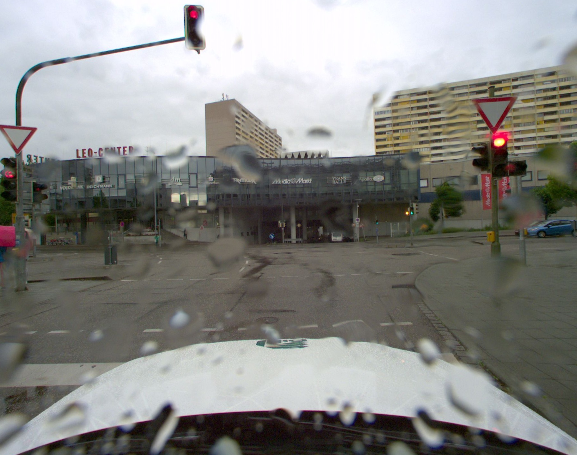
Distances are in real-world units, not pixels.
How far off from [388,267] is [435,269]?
1.40 m

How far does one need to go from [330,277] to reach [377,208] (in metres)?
48.0

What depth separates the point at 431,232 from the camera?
42.6 metres

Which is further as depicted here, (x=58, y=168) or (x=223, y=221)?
(x=223, y=221)

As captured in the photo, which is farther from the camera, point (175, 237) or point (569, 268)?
point (175, 237)

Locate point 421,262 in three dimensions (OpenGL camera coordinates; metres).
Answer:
(4.93, -1.27, -11.83)

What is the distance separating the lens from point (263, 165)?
152 ft

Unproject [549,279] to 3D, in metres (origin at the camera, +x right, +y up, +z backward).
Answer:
(6.13, -1.20, -7.59)

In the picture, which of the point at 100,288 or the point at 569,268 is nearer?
the point at 100,288

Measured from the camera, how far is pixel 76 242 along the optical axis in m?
45.2

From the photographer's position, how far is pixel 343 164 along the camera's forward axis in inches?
1873

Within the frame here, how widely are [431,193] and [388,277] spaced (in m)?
48.7

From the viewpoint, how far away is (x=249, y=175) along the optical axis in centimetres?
4642

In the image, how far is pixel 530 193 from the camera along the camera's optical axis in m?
48.3

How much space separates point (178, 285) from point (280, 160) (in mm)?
35595

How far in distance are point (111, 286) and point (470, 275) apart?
9706mm

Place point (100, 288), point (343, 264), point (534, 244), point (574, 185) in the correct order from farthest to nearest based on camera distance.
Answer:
point (574, 185)
point (534, 244)
point (343, 264)
point (100, 288)

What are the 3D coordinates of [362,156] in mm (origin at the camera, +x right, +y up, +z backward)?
(11083, 10598, -47429)

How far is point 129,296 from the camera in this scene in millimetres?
7109

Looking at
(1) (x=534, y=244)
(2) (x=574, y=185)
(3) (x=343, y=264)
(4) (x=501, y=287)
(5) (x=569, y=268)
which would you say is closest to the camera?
(4) (x=501, y=287)

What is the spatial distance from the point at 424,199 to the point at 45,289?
53.6 metres

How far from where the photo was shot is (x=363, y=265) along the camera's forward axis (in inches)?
456

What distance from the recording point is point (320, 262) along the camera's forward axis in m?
13.1
